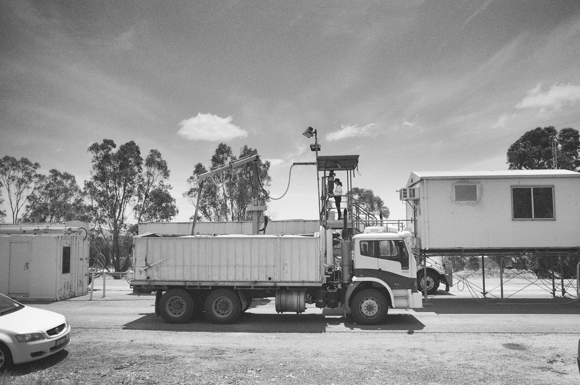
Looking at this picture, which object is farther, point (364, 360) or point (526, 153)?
point (526, 153)

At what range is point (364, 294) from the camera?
34.9 ft

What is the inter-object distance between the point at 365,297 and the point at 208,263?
458 centimetres

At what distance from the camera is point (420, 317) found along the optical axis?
11720 mm

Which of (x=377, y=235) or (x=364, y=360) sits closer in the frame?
(x=364, y=360)

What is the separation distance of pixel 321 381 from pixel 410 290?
5.21m

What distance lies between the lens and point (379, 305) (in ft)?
34.5

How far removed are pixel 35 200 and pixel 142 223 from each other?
2277cm

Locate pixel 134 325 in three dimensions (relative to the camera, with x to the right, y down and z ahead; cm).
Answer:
(-442, 377, 1061)

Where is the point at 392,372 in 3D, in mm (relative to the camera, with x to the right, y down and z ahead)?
(1808, 3195, 6642)

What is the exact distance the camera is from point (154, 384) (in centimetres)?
608

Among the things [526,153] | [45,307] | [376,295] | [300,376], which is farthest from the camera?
[526,153]

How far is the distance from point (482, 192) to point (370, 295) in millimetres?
6861

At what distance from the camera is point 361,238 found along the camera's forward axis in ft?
36.0

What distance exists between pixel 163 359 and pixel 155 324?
3.65m

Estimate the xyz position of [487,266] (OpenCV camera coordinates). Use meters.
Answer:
(15.87, 5.95, 30.30)

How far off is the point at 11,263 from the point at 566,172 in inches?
869

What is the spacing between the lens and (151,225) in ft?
74.1

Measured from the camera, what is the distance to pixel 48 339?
22.7ft

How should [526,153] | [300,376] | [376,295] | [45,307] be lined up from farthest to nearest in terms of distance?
[526,153]
[45,307]
[376,295]
[300,376]

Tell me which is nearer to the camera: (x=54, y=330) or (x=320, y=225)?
(x=54, y=330)

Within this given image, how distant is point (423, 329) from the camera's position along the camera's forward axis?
10024mm

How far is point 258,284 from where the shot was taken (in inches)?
418
